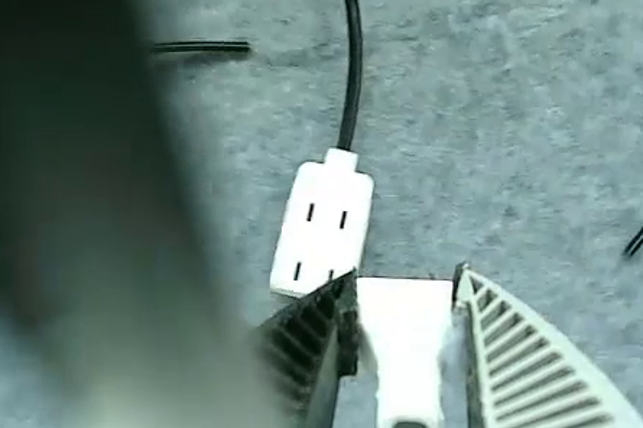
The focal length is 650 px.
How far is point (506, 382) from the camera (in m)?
0.10
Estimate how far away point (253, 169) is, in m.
0.25
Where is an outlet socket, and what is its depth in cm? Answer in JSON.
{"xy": [324, 226], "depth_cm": 23.4}
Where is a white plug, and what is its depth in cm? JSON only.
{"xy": [406, 359], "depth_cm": 11.8}
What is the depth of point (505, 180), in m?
0.26
